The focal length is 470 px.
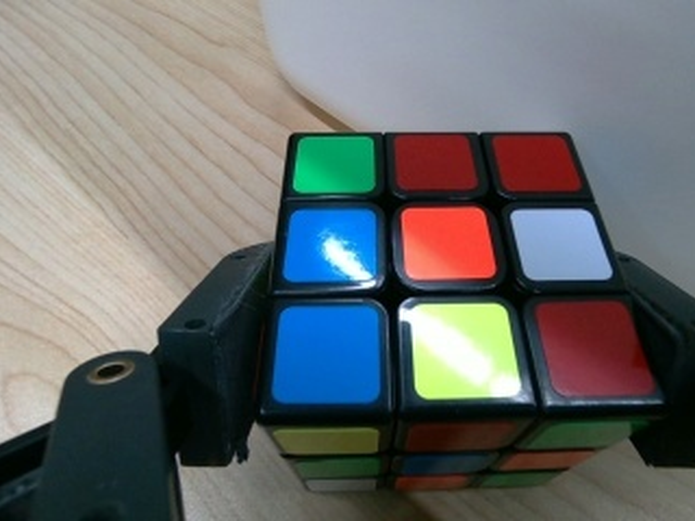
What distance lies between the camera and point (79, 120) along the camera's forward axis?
184 millimetres

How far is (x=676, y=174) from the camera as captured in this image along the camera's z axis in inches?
3.25

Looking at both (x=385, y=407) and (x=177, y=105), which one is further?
(x=177, y=105)

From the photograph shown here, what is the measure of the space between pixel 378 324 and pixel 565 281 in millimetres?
33

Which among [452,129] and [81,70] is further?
[81,70]

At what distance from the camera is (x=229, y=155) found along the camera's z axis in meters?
0.171

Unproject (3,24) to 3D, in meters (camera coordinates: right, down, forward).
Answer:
(-0.152, -0.105, 0.222)

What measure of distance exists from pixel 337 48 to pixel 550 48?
0.217 feet

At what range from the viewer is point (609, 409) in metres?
0.066

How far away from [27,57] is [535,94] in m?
0.212

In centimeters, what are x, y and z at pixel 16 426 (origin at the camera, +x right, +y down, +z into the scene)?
(-8.0, 4.0, 12.0)

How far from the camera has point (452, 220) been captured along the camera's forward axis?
85 millimetres

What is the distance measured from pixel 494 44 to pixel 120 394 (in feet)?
0.300

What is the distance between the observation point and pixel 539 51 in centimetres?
8.8

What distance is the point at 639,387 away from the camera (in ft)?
0.219

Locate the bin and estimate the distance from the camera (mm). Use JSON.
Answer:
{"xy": [630, 98], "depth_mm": 80}

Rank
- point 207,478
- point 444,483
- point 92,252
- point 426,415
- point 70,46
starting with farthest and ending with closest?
1. point 70,46
2. point 92,252
3. point 207,478
4. point 444,483
5. point 426,415

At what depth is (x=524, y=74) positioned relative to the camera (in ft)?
0.307

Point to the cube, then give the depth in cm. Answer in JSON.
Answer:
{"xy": [452, 278], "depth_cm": 7.9}
